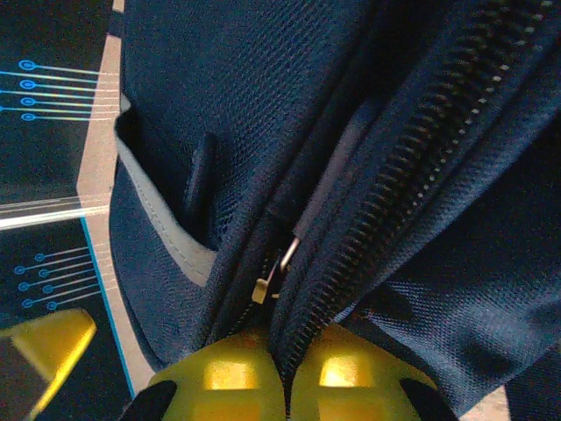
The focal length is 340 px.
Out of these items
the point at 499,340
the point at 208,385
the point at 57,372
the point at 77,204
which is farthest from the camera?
the point at 77,204

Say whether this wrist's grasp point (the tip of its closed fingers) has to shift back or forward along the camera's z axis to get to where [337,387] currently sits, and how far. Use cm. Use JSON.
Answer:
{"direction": "back", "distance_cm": 3.3}

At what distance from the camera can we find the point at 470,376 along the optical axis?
107mm

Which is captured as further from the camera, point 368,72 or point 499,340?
point 499,340

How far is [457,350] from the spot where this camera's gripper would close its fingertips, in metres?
0.053

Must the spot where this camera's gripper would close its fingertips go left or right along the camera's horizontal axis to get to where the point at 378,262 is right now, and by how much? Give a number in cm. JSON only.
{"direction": "right", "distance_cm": 2.0}

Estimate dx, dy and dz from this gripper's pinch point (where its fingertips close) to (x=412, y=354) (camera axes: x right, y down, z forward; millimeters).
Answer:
(41, 11, 17)

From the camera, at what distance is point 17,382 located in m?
0.192

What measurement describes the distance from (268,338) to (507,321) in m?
0.067

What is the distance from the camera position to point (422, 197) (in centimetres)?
6.9

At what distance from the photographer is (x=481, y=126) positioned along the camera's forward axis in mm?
62

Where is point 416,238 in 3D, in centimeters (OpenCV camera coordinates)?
(2.9, 0.5, 7.4)

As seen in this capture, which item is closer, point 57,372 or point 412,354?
point 412,354

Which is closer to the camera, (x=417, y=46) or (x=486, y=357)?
(x=417, y=46)

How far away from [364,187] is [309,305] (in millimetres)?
28

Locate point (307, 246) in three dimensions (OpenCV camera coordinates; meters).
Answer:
(0.006, 0.007, 0.078)

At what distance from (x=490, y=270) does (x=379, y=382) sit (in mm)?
49

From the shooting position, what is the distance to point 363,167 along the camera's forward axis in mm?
72

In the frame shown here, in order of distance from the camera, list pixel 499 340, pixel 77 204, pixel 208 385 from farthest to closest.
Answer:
pixel 77 204 → pixel 499 340 → pixel 208 385

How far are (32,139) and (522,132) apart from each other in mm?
693

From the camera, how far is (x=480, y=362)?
10.4cm

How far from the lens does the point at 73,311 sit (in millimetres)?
221

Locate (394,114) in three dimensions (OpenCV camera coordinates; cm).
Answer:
(2.3, -2.0, 6.9)

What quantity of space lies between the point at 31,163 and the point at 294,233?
72.0 centimetres

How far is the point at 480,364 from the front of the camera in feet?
0.342

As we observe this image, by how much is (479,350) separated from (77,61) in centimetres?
55.2

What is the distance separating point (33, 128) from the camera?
0.545 metres
